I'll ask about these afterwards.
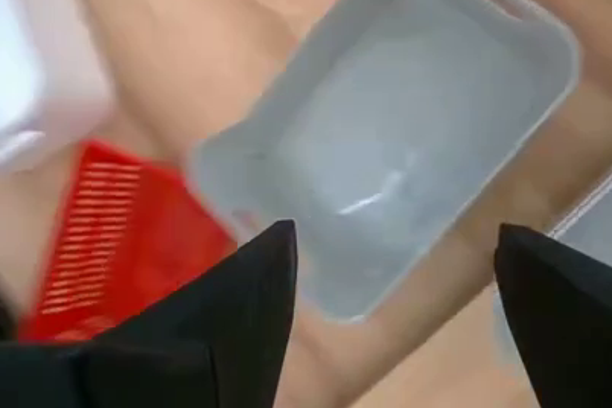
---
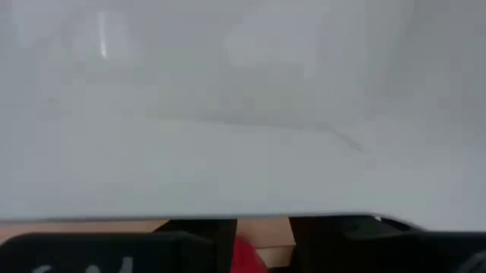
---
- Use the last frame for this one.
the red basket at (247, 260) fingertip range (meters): 0.095
